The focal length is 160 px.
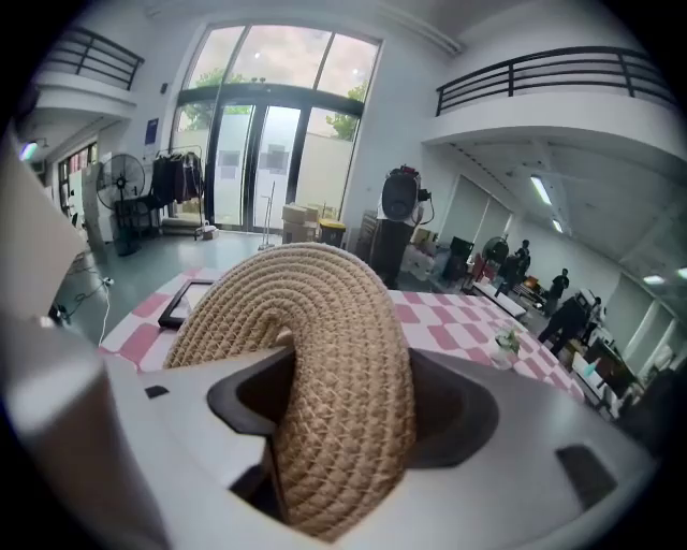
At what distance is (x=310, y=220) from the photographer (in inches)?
100.34

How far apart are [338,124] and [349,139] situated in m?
0.34

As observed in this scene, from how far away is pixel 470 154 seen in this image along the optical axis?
2.48m

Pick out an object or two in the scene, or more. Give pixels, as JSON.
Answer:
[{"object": "lid", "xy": [322, 310]}]

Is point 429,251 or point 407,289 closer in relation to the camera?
point 407,289

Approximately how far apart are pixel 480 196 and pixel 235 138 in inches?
222.59

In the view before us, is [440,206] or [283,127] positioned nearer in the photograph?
[283,127]

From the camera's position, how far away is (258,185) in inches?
98.14

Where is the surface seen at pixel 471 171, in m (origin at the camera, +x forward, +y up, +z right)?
(2.895, 2.357, 2.901)

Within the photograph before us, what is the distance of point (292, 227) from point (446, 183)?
3.26 meters

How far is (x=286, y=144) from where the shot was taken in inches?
89.77

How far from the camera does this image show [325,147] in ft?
8.08

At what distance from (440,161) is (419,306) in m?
3.65

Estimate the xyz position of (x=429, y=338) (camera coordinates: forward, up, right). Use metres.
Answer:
(0.322, -0.151, 0.180)

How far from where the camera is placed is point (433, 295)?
0.54 meters

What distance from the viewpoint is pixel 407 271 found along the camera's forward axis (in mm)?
2953

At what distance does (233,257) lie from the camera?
1964 mm
